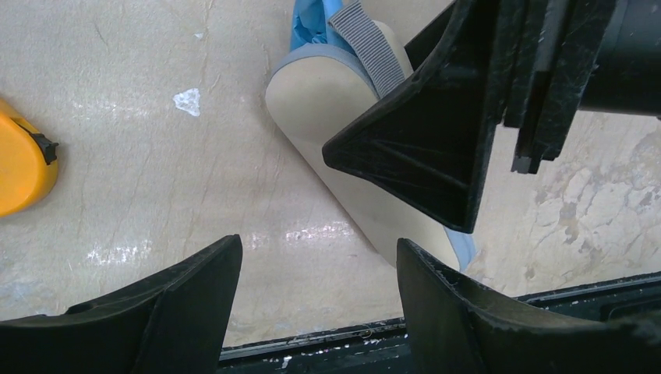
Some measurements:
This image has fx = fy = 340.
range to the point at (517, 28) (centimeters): 9.5
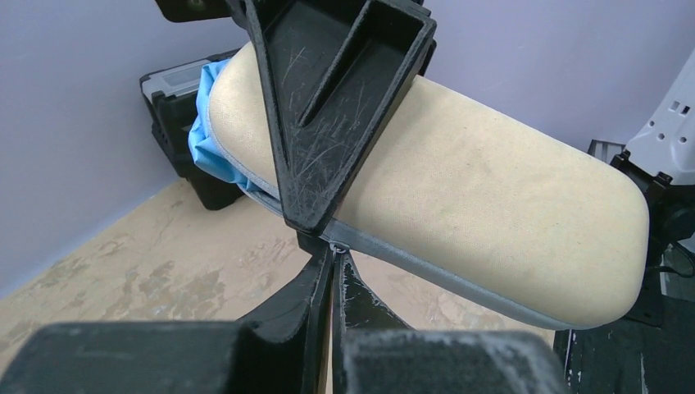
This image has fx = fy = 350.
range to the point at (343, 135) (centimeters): 11.9
